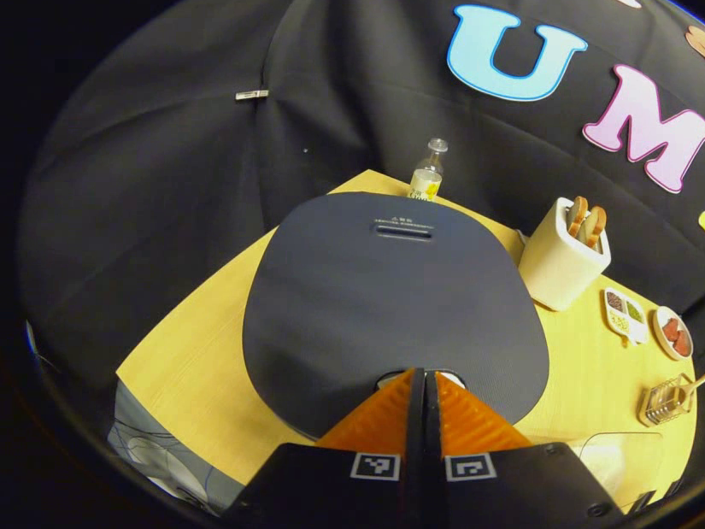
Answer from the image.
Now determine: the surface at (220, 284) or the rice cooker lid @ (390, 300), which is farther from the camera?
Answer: The surface at (220, 284).
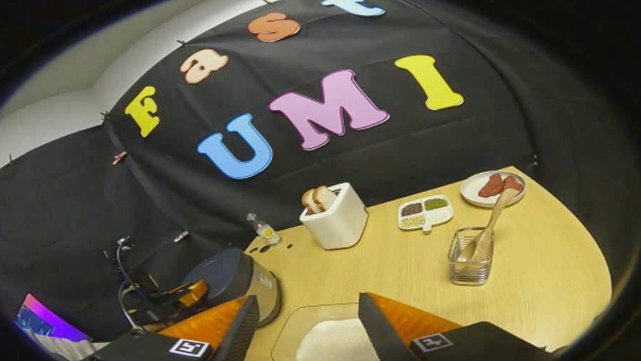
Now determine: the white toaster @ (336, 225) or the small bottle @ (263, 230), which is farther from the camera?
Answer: The small bottle.
